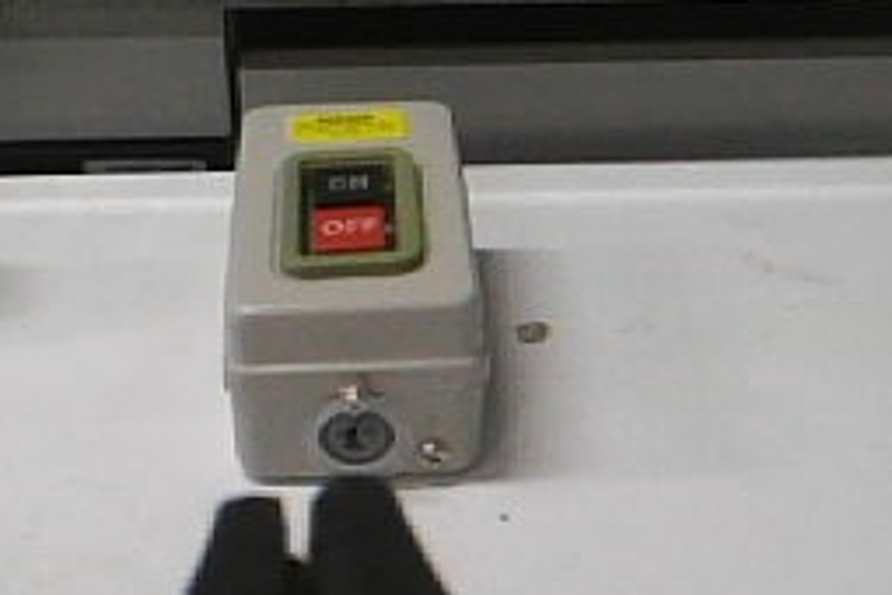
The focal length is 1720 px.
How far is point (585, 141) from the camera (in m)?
0.538
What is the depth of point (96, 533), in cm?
38.9
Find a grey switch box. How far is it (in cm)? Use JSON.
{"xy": [351, 278], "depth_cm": 38.6}
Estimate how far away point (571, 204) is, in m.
0.509
